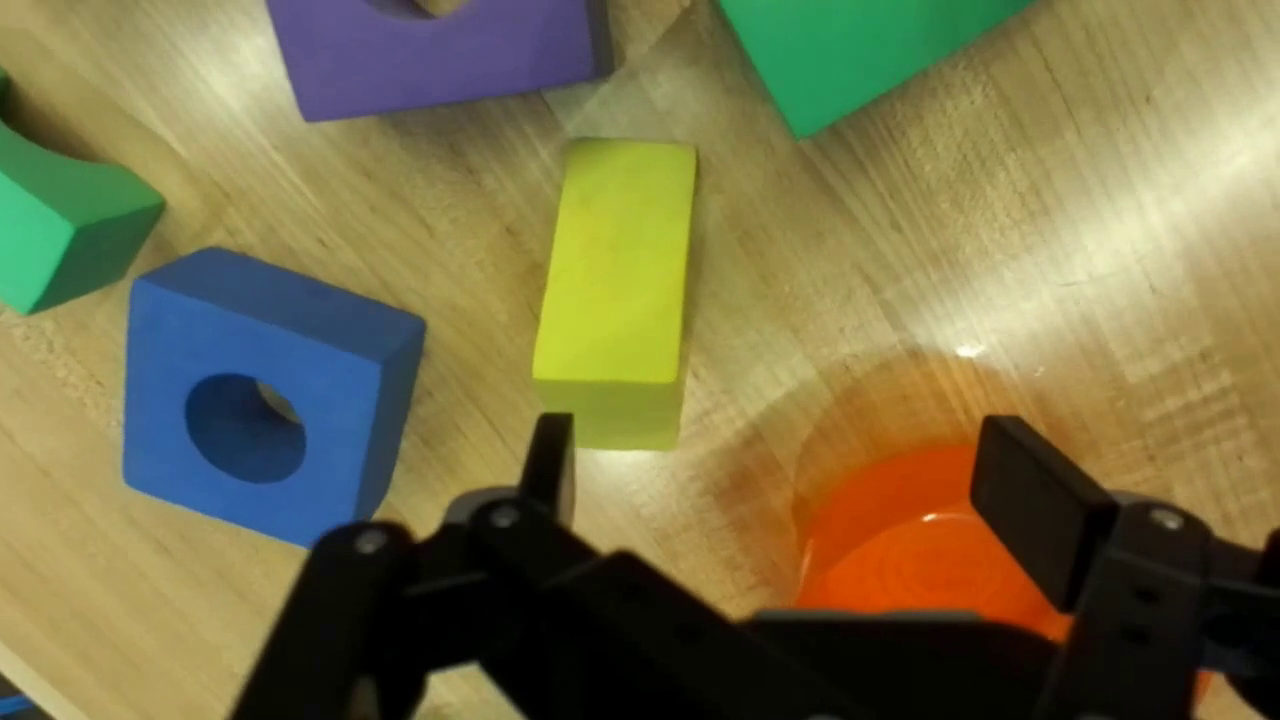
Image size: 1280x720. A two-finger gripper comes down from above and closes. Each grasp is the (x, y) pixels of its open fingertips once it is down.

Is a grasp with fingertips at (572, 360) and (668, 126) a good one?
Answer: No

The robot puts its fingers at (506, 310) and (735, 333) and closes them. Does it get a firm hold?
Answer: Yes

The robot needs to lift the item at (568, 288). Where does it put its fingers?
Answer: [[519, 311], [724, 322]]

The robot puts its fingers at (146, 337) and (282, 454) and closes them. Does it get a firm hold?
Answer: No

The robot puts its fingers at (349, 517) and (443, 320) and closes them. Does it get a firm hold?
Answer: Yes

